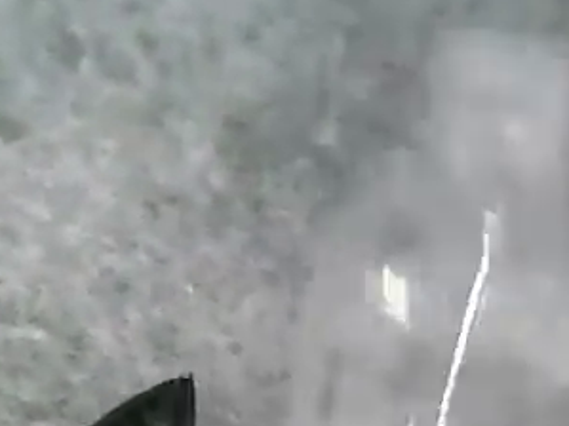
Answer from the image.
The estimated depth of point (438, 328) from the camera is 14.0 cm.
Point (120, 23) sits 12.5 cm from the camera.
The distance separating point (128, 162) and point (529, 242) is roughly 6.3 cm.
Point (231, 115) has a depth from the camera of 12.8 cm.
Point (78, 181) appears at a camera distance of 13.5 cm.
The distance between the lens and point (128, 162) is 13.3 cm.
